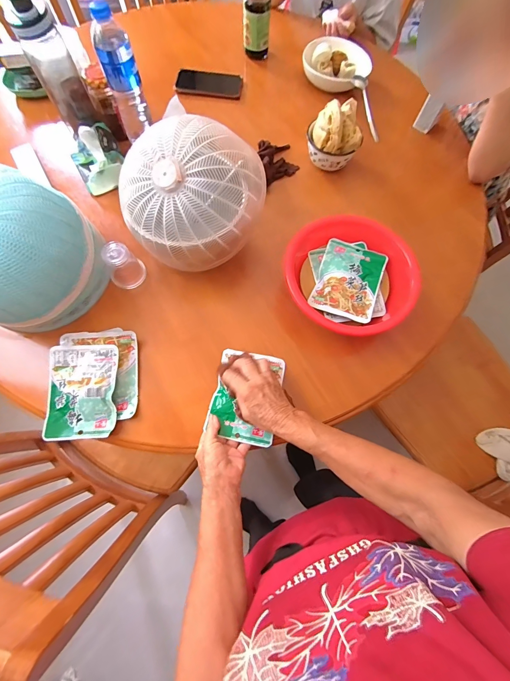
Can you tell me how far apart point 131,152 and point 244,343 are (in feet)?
1.189

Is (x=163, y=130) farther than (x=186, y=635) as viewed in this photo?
Yes

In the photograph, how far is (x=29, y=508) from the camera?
0.546m

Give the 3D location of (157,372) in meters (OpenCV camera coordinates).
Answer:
(-0.172, 0.056, 0.533)

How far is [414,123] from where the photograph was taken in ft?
2.409

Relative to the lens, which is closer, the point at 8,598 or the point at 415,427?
the point at 8,598

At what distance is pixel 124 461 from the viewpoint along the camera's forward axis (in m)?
0.803

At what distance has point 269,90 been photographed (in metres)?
0.796

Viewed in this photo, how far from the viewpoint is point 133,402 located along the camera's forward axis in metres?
0.513

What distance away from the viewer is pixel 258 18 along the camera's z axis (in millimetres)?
731

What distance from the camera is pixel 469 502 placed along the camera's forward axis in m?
0.287

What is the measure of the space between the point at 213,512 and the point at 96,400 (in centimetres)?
26.2

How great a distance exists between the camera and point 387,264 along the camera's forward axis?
1.856 ft

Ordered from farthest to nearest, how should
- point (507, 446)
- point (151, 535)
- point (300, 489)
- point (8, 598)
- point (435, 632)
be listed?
point (151, 535) → point (300, 489) → point (507, 446) → point (8, 598) → point (435, 632)

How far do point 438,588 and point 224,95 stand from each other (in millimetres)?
989

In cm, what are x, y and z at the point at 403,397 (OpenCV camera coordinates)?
(39.7, 15.1, 80.9)

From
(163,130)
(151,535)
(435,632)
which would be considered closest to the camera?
(435,632)

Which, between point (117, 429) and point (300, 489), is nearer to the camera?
point (117, 429)

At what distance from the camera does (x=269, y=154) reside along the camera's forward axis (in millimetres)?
659

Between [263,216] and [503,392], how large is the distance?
81.4 centimetres

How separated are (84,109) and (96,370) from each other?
56.6 cm

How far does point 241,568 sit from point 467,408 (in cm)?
76.9

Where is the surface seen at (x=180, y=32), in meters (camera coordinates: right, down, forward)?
(-0.200, -0.821, 0.810)
